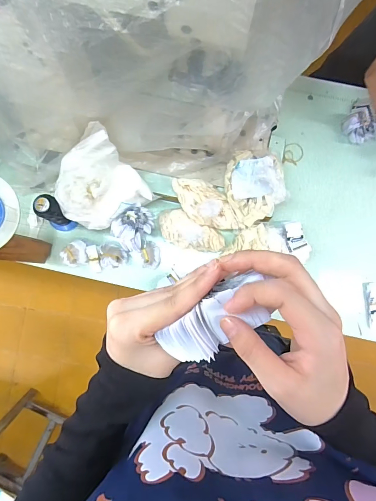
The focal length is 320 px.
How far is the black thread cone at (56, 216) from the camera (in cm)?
64.2
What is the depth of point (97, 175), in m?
0.563
